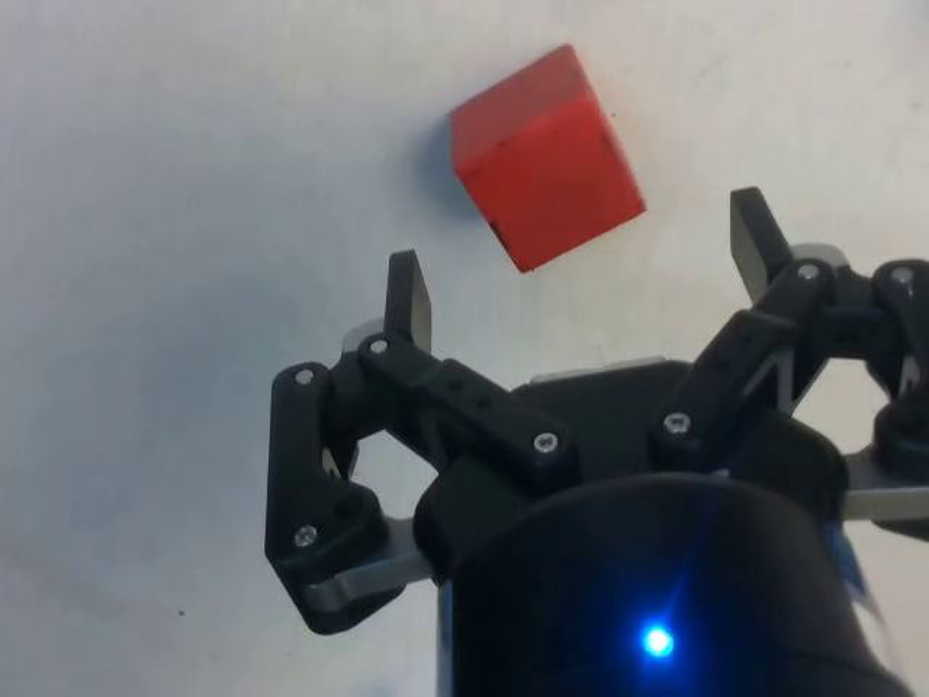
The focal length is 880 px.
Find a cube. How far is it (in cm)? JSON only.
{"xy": [546, 157], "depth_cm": 28.8}
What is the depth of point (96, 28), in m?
0.311
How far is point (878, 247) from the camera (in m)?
0.369
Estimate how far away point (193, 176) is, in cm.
34.4
